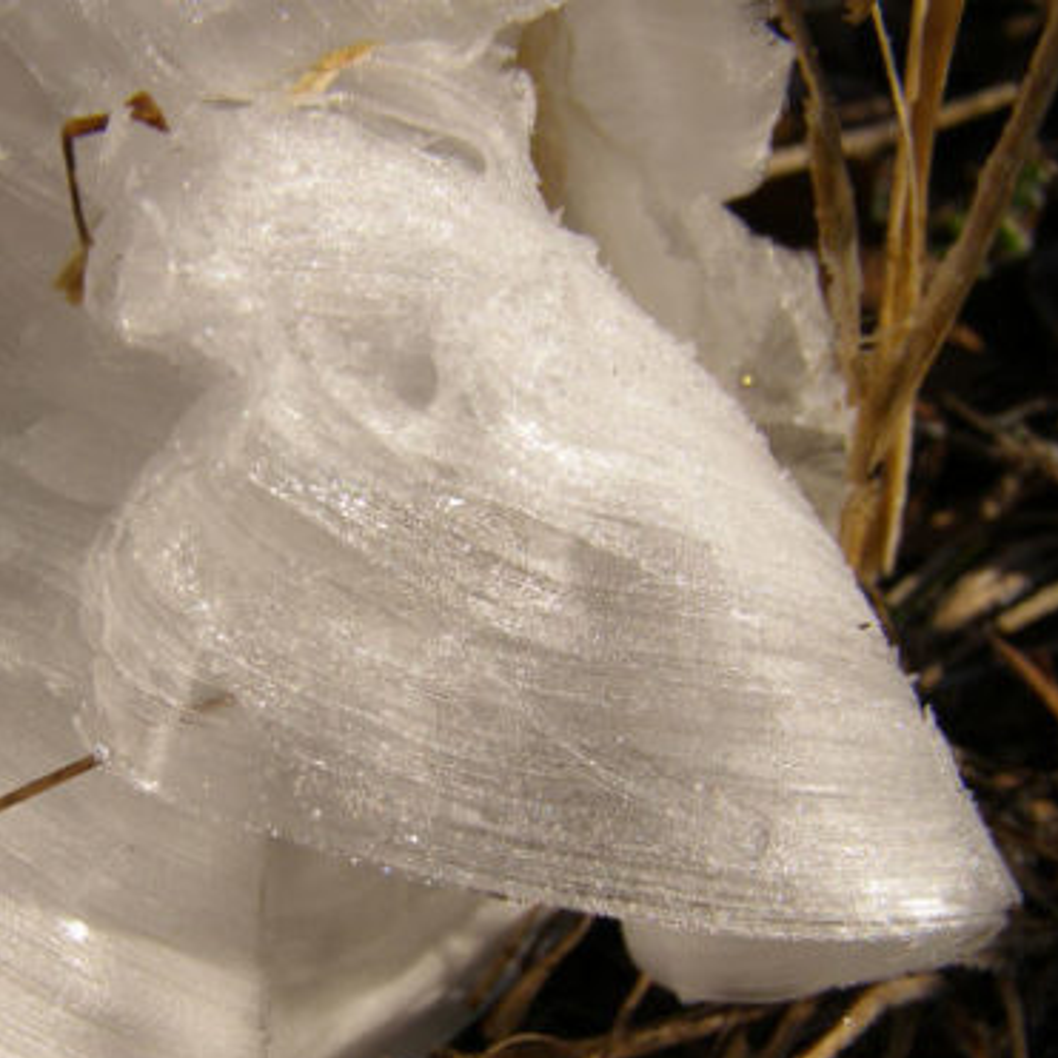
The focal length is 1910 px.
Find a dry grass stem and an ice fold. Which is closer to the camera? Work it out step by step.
Dry grass stem: at (822, 1056), depth ≈ 12.5 cm
Ice fold: at (494, 566), depth ≈ 10.5 cm
Compare the depths: 10.5 < 12.5
Closer: ice fold
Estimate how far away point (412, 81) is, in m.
0.115
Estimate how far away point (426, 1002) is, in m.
0.129
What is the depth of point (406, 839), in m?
0.104
